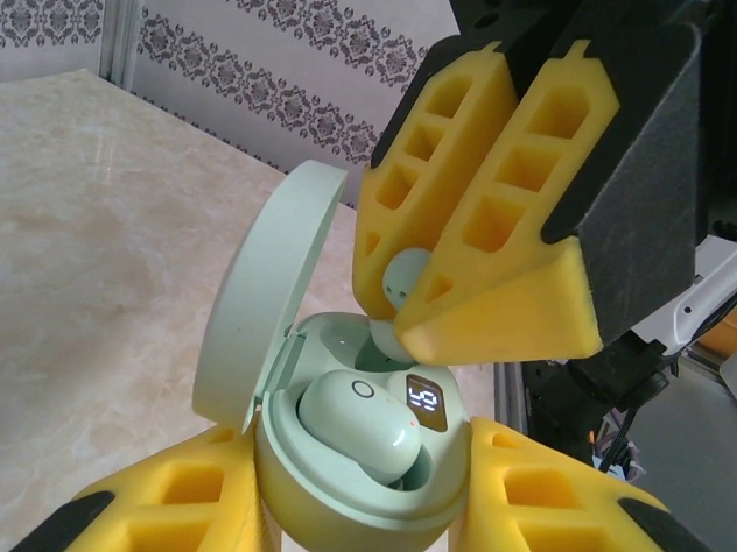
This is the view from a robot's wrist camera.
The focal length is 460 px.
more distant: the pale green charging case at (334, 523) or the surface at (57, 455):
surface at (57, 455)
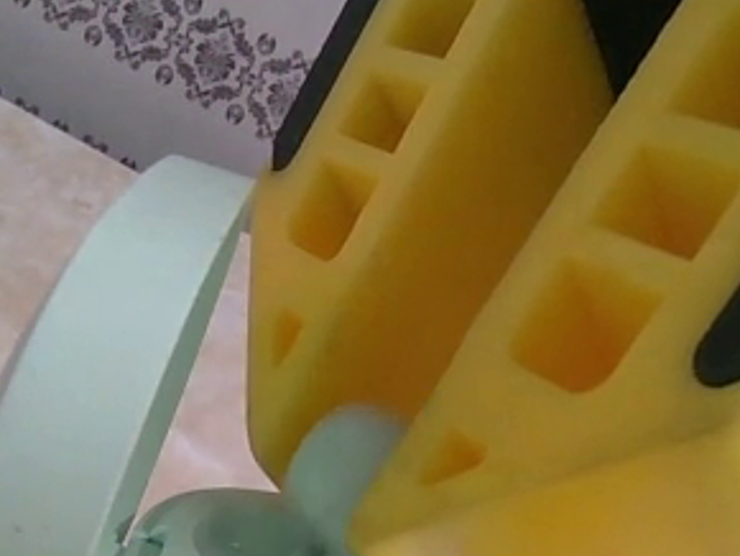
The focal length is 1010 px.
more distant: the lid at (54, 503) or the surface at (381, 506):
surface at (381, 506)
